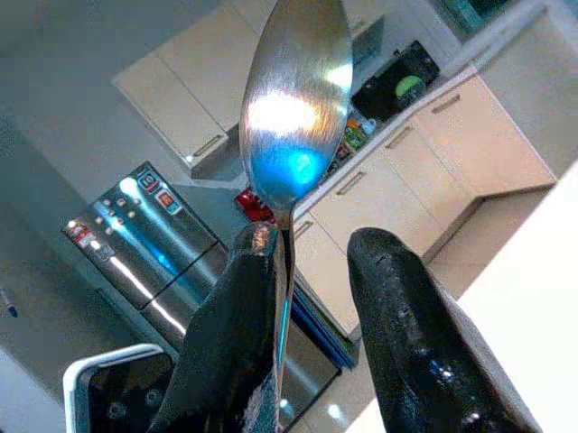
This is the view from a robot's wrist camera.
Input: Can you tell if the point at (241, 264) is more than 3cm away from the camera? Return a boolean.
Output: True
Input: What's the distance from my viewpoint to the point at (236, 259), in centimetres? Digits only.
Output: 7.9
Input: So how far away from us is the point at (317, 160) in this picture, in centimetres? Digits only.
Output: 11.4
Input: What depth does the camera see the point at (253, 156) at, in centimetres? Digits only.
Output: 11.9
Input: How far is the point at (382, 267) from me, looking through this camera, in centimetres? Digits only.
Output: 7.6
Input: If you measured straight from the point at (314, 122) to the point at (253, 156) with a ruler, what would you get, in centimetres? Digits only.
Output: 2.3
